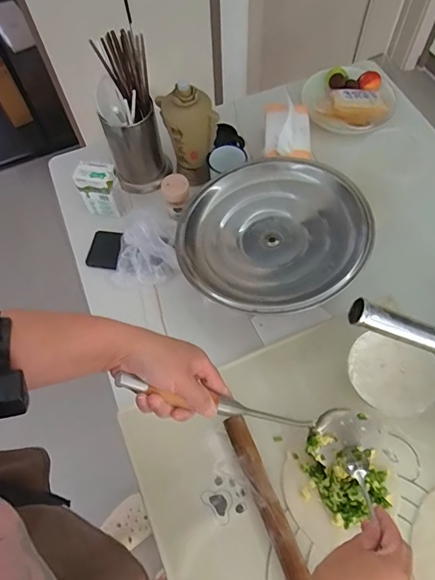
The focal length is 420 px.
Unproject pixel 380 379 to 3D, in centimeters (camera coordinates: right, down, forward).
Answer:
(24.9, 13.8, 64.9)

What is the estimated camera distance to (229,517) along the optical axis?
59.3cm

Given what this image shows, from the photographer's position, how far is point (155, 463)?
0.634 meters

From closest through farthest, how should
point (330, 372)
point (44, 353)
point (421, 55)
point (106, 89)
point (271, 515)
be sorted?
point (44, 353) → point (271, 515) → point (330, 372) → point (106, 89) → point (421, 55)

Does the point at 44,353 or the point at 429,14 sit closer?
the point at 44,353

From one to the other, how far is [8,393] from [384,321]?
0.420 m

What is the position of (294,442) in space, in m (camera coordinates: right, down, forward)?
(0.114, 0.225, 0.625)

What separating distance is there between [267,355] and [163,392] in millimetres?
294

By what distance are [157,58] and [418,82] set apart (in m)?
1.247

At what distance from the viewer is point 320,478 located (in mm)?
590

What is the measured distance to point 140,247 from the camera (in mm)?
731

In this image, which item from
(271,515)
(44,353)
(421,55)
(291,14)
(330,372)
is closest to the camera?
(44,353)

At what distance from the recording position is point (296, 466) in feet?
2.018

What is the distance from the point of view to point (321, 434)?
584 mm

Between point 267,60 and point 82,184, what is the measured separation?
4.647 feet

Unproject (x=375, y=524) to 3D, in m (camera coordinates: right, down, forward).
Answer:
(0.179, 0.266, 0.480)

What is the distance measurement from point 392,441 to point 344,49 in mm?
1822

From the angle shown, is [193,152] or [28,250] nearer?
[193,152]

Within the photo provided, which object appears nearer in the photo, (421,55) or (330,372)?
(330,372)

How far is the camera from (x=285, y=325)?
712mm

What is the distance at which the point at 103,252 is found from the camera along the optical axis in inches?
30.40

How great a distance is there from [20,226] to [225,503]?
1.614 m

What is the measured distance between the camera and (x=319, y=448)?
0.582 metres
